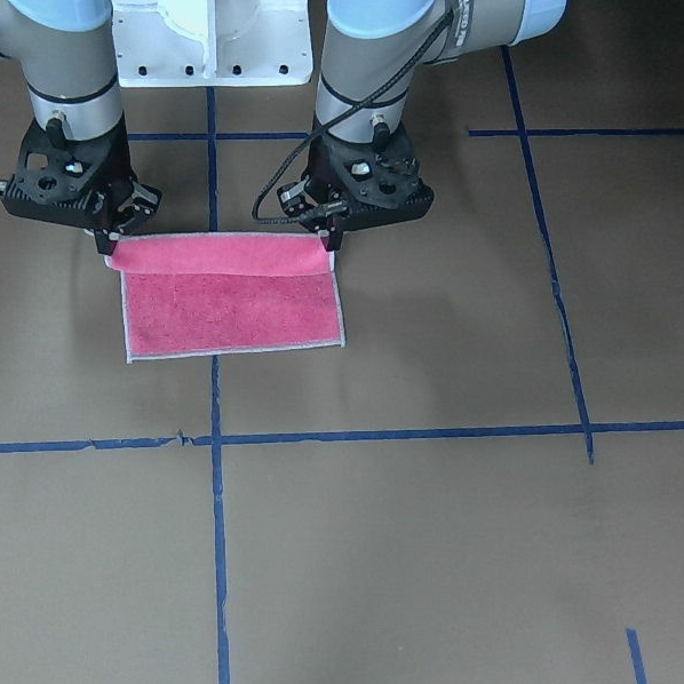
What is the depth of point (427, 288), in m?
0.920
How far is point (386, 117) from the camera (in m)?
0.655
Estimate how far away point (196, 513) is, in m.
0.803
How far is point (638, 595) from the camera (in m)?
0.785
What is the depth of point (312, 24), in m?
1.064
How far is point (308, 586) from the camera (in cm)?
78.2
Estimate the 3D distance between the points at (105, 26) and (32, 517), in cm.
47.1
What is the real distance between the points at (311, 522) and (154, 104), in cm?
56.4
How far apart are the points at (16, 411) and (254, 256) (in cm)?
30.3
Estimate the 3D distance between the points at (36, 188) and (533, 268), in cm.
58.0
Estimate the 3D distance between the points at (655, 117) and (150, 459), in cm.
78.7
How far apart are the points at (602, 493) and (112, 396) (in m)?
0.526
